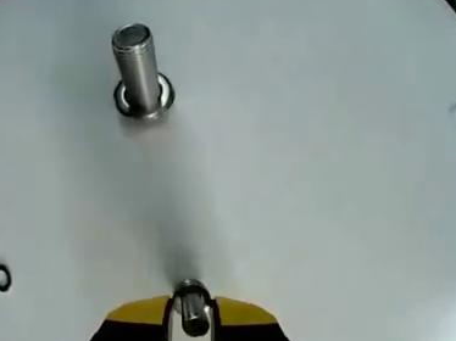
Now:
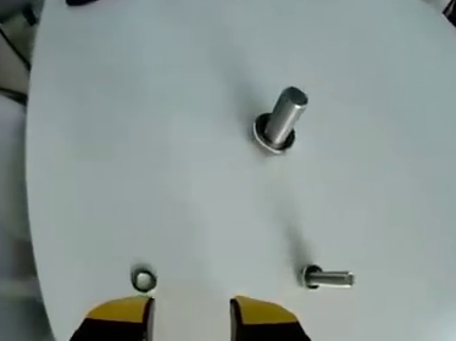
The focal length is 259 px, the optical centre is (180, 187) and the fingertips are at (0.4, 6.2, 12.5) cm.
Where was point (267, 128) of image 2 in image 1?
[127, 90]
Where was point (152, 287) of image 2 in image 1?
[8, 285]
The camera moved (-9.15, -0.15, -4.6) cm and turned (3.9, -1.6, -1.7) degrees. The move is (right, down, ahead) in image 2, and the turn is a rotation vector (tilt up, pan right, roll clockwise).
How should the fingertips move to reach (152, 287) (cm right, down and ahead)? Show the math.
Match in image 1: (8, 285)
Lens distortion: too large to triangulate
Depth: about 18.1 cm
Right of the camera: about -2.1 cm
Down from the camera: about 7.4 cm
Offset = (right, down, depth) - fingertips = (-2.1, 7.4, 18.1) - (0.4, 6.2, 12.5) = (-2.5, 1.2, 5.6) cm
If I closed now, would that point be between the fingertips? no
